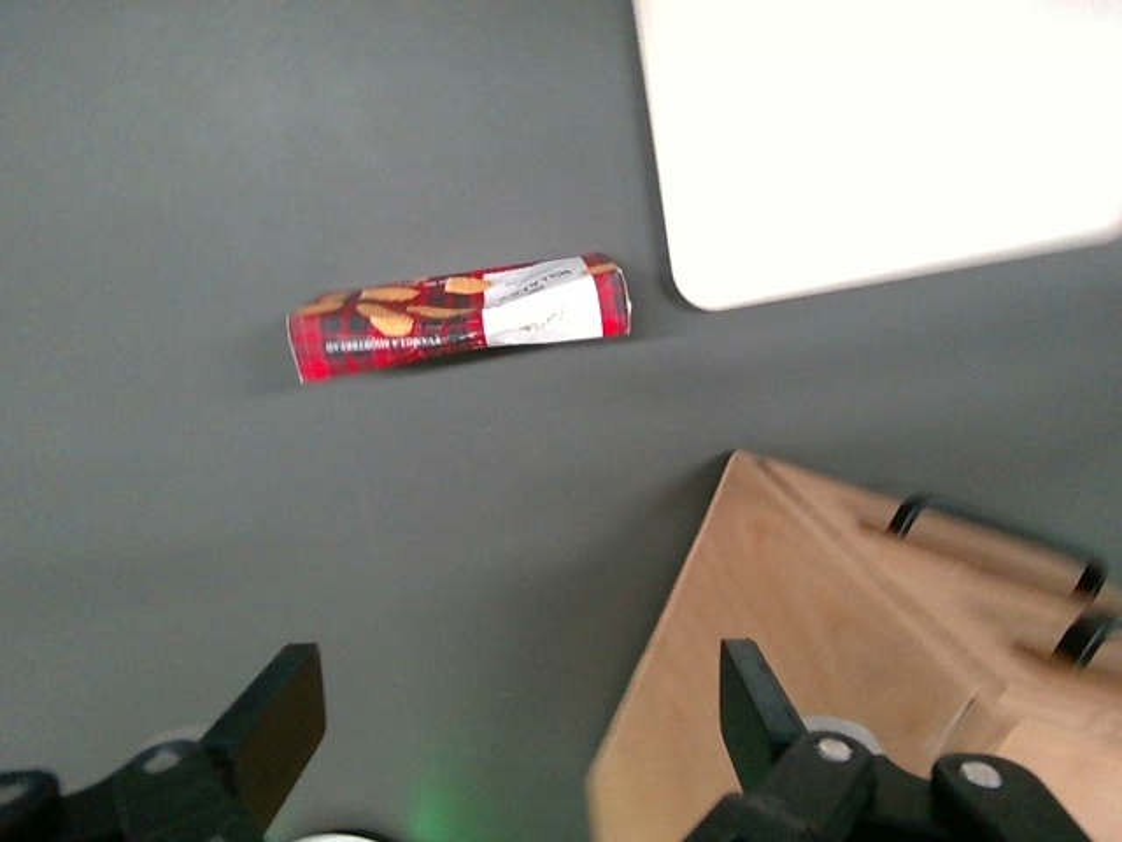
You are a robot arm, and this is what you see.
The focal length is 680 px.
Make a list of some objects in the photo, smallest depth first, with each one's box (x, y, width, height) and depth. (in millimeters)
1. red plaid cookie package: [288, 253, 343, 129], 419 mm
2. white rectangular board: [635, 0, 487, 310], 496 mm

